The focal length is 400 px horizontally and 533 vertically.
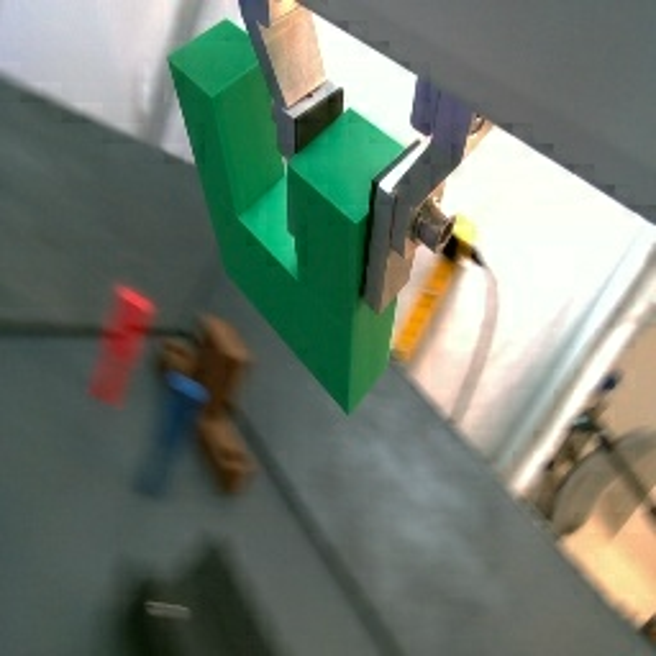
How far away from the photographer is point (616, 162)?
0.203 ft

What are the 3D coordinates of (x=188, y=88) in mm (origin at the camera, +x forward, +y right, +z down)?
(157, -52, -72)

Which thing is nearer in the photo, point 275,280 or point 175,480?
point 275,280

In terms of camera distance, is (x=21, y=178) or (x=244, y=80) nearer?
(x=244, y=80)

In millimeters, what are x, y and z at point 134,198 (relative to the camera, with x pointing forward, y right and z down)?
(545, -253, -136)

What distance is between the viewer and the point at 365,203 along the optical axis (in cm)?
12.0

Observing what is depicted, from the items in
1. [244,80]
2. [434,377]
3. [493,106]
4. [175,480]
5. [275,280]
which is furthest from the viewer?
[434,377]

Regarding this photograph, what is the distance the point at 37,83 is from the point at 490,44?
66.5cm

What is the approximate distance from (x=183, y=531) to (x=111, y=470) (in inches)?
3.22

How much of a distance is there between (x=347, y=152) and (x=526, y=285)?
1.758ft

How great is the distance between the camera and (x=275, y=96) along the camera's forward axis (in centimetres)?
12.5

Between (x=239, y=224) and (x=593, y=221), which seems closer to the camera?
(x=239, y=224)

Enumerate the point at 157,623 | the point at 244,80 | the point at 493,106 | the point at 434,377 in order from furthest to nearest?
the point at 434,377 > the point at 157,623 > the point at 244,80 > the point at 493,106

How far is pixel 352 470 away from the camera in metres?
0.50

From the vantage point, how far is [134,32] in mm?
580

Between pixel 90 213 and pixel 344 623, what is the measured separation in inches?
18.38

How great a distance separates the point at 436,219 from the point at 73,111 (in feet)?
1.70

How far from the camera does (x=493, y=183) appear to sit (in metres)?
0.61

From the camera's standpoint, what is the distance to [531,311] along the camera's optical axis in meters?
0.57

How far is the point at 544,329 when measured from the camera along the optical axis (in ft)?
1.85

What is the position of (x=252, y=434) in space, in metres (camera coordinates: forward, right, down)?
(0.533, -0.090, 0.103)

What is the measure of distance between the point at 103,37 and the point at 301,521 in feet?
1.85

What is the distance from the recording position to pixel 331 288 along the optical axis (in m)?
0.14
